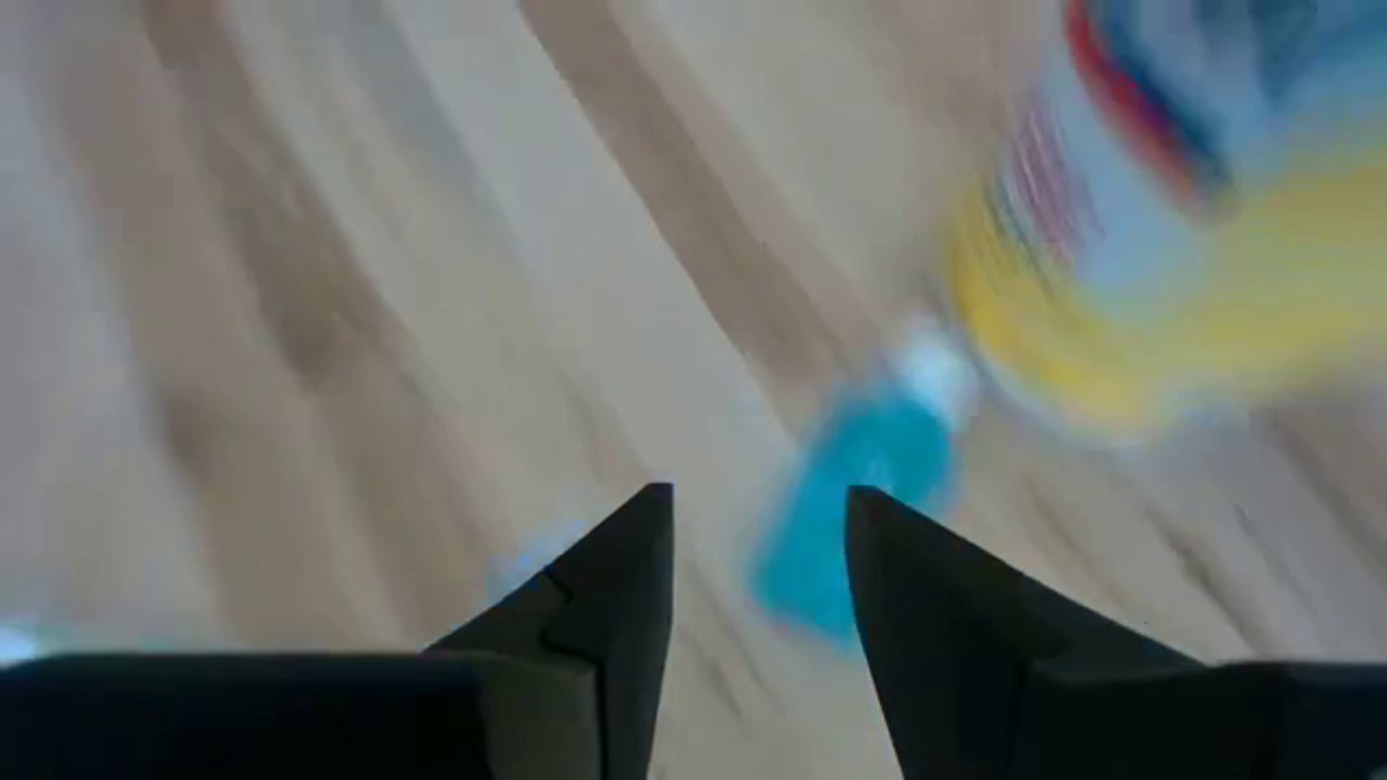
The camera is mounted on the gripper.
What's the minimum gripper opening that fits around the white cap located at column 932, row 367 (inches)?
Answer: 0.8 inches
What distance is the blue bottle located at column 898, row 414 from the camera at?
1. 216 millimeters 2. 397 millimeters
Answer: 1.
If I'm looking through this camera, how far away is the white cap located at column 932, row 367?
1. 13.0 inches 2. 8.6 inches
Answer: 2.
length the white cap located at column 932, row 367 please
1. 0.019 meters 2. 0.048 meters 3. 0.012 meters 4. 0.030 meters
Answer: 4.
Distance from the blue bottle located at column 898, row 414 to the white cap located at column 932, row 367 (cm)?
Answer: 1.9 centimeters
